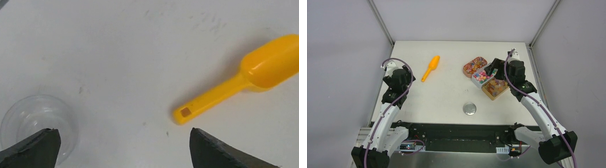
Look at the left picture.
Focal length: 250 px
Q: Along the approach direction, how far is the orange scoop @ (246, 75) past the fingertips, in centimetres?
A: The orange scoop @ (246, 75): 17.3 cm.
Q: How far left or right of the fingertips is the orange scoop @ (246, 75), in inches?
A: Probably 6.7 in to the right.
